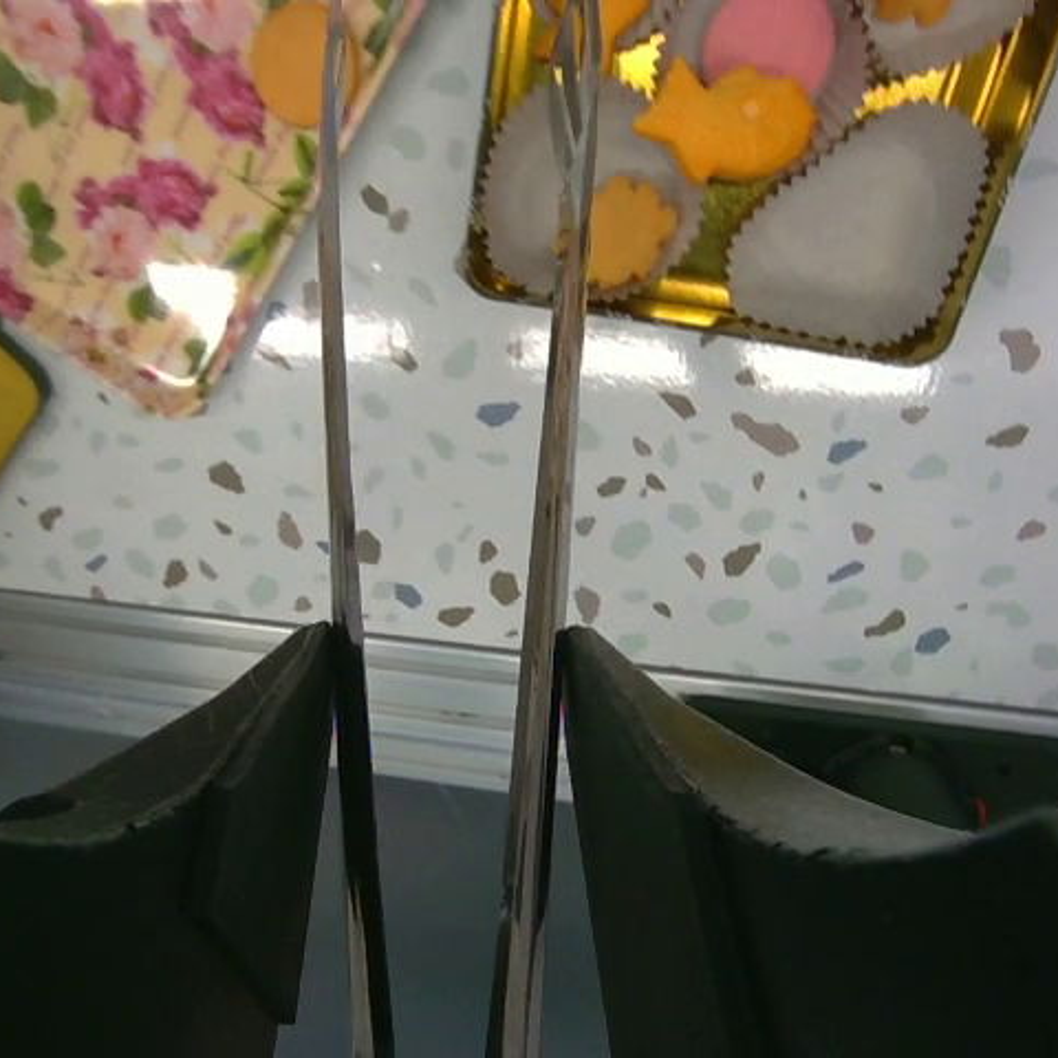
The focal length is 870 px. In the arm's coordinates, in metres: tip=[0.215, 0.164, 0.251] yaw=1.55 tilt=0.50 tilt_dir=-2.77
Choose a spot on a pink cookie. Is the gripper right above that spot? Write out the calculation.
Pink cookie: pixel (783, 38)
Going straight down, the gripper lands at: (569, 355)
Gap right in the picture: about 0.069 m
Gap up in the picture: about 0.114 m
Picture right, in the arm's axes = (cos(yaw), sin(yaw)) = (cos(1.55), sin(1.55)) = (0.021, 1.000)
Picture up, in the arm's axes = (-sin(yaw), cos(yaw)) = (-1.000, 0.021)
Move = gap right * picture right + gap up * picture up = 0.069 * (0.021, 1.000) + 0.114 * (-1.000, 0.021) = (-0.113, 0.071) m
Target = tip + move = (0.215, 0.164) + (-0.113, 0.071) = (0.102, 0.235) m
Length of the move = sqrt((-0.113)^2 + 0.071^2) = 0.133 m
Lined up (within 0.02 m)? 0.133 >= 0.02, so no
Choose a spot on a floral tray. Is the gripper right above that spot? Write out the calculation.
Floral tray: pixel (82, 159)
Going straight down, the gripper lands at: (569, 355)
Gap right in the picture: about -0.210 m
Gap up in the picture: about 0.077 m
Picture right, in the arm's axes = (cos(yaw), sin(yaw)) = (cos(1.55), sin(1.55)) = (0.021, 1.000)
Picture up, in the arm's axes = (-sin(yaw), cos(yaw)) = (-1.000, 0.021)
Move = gap right * picture right + gap up * picture up = -0.210 * (0.021, 1.000) + 0.077 * (-1.000, 0.021) = (-0.081, -0.208) m
Target = tip + move = (0.215, 0.164) + (-0.081, -0.208) = (0.134, -0.044) m
Length of the move = sqrt((-0.081)^2 + (-0.208)^2) = 0.223 m
Lined up (within 0.02 m)? 0.223 >= 0.02, so no
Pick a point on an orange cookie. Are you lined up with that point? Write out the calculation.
Orange cookie: pixel (289, 42)
Going straight down, the gripper lands at: (569, 355)
Gap right in the picture: about -0.109 m
Gap up in the picture: about 0.118 m
Picture right, in the arm's axes = (cos(yaw), sin(yaw)) = (cos(1.55), sin(1.55)) = (0.021, 1.000)
Picture up, in the arm's axes = (-sin(yaw), cos(yaw)) = (-1.000, 0.021)
Move = gap right * picture right + gap up * picture up = -0.109 * (0.021, 1.000) + 0.118 * (-1.000, 0.021) = (-0.120, -0.107) m
Target = tip + move = (0.215, 0.164) + (-0.120, -0.107) = (0.095, 0.057) m
Length of the move = sqrt((-0.120)^2 + (-0.107)^2) = 0.161 m
Lined up (within 0.02 m)? 0.161 >= 0.02, so no
